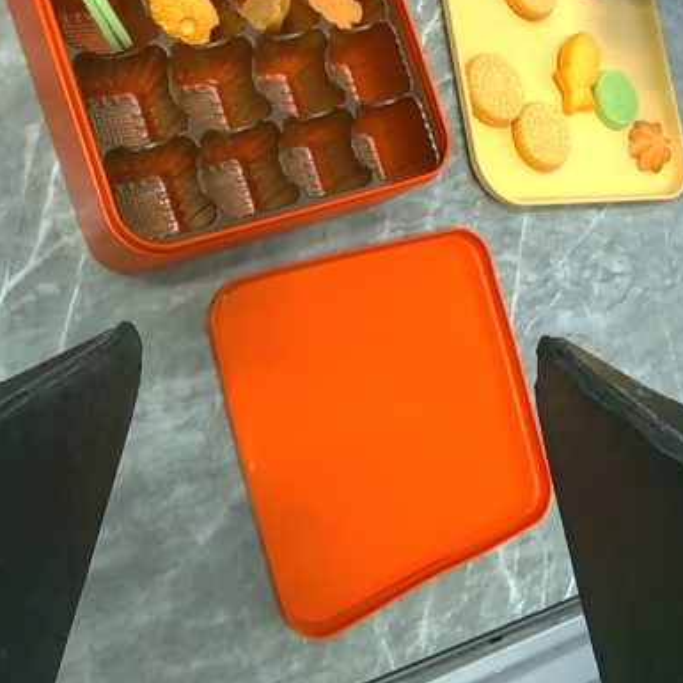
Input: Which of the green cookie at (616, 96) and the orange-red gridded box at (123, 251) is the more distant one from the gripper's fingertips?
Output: The green cookie
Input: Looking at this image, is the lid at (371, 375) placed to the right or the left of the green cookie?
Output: Left
